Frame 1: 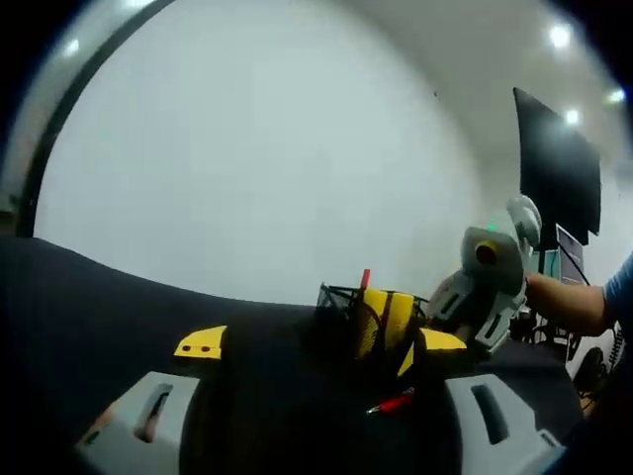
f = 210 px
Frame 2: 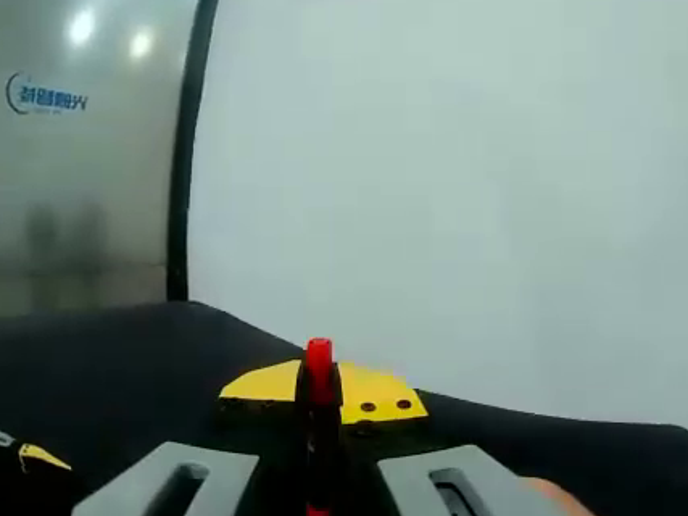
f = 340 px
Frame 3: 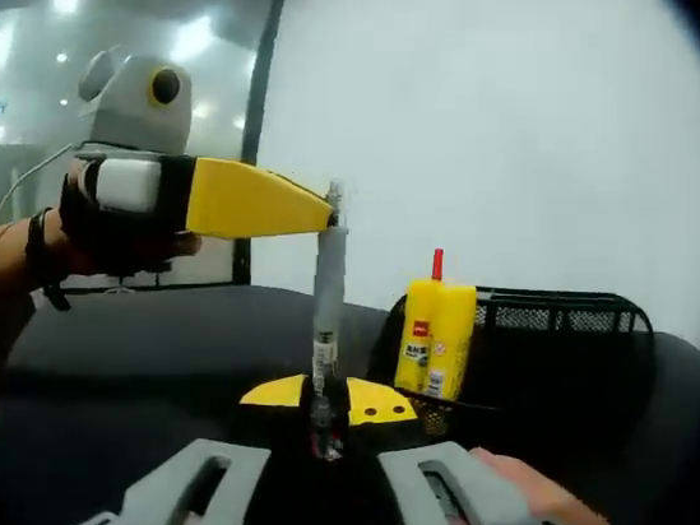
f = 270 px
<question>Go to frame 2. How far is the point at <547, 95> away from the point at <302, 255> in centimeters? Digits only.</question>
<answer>52.2</answer>
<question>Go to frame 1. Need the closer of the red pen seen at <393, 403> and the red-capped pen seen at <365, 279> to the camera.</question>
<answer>red pen</answer>
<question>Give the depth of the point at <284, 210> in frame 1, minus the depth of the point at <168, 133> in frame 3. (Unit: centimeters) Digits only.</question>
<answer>40.9</answer>
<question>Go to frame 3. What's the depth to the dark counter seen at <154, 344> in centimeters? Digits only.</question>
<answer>26.9</answer>
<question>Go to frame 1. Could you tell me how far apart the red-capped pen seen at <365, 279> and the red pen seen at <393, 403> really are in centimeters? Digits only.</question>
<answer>16.7</answer>
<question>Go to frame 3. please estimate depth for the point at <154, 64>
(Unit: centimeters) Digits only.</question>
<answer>9.2</answer>
